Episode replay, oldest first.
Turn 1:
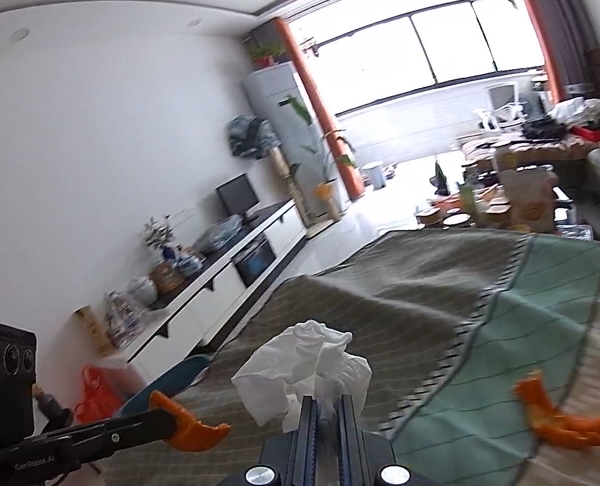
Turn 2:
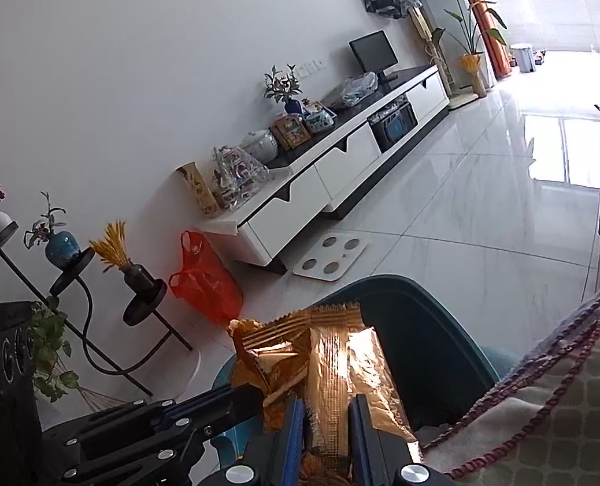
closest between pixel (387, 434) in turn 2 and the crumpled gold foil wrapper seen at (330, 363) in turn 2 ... pixel (387, 434) in turn 2
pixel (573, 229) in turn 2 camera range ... 1.00 meters
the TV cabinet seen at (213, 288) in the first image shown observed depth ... 1.94 meters
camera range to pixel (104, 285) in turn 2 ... 1.29 meters
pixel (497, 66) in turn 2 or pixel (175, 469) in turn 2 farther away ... pixel (497, 66) in turn 2
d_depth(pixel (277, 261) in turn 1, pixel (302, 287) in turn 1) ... 2.14 meters
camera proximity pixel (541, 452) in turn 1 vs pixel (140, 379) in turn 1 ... pixel (541, 452) in turn 1
